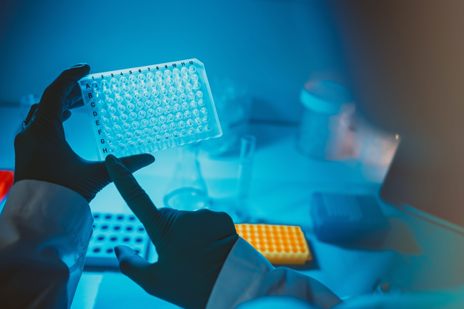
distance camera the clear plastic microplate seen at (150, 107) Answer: 0.382m
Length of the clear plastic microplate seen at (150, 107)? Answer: 0.122m
